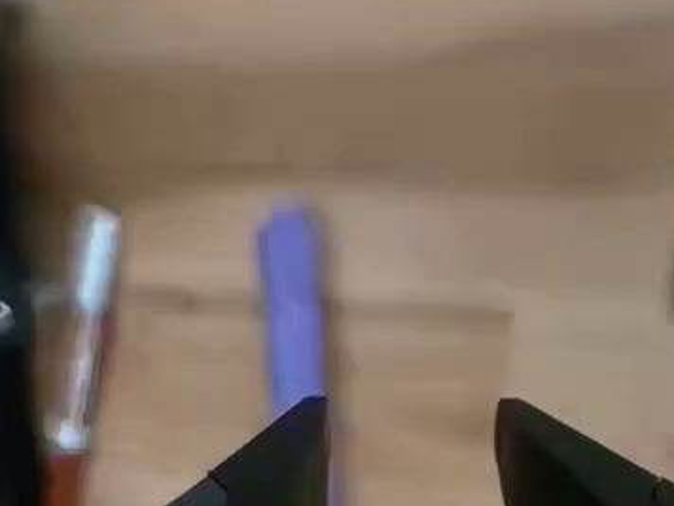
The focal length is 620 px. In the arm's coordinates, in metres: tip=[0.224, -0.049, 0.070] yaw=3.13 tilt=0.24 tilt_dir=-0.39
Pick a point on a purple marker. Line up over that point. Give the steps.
Purple marker: pixel (290, 232)
Spot straight below the gripper: (460, 323)
Offset right in the picture: about -0.047 m
Offset up in the picture: about 0.027 m
Picture right, in the arm's axes = (cos(yaw), sin(yaw)) = (cos(3.13), sin(3.13)) = (-1.000, 0.012)
Picture up, in the arm's axes = (-sin(yaw), cos(yaw)) = (-0.012, -1.000)
Move = offset right * picture right + offset up * picture up = -0.047 * (-1.000, 0.012) + 0.027 * (-0.012, -1.000) = (0.047, -0.028) m
Goal = tip + move = (0.224, -0.049) + (0.047, -0.028) = (0.271, -0.077) m
Distance to move = sqrt(0.047^2 + (-0.028)^2) = 0.055 m
Lined up already (within 0.02 m)? 0.055 >= 0.02, so no
